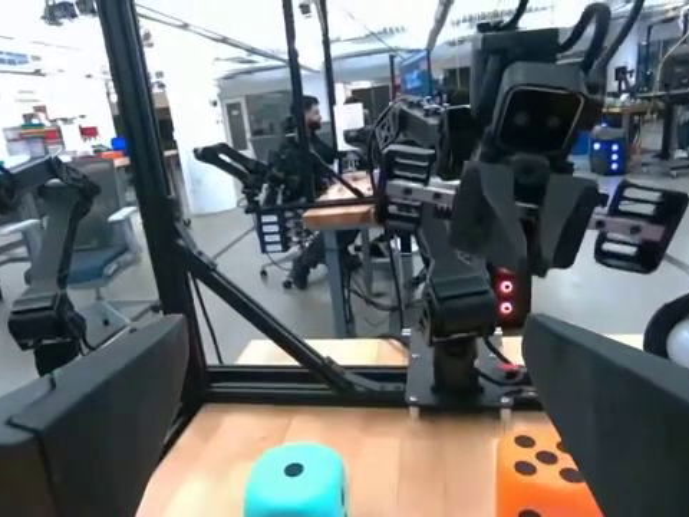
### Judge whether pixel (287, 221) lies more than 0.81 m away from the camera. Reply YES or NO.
YES.

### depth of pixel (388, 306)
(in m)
2.64 m.

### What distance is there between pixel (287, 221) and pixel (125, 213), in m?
1.58 m.

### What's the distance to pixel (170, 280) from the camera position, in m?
0.60 m.

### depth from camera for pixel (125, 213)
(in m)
3.02 m.

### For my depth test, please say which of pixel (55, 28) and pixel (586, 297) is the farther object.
Pixel (55, 28).

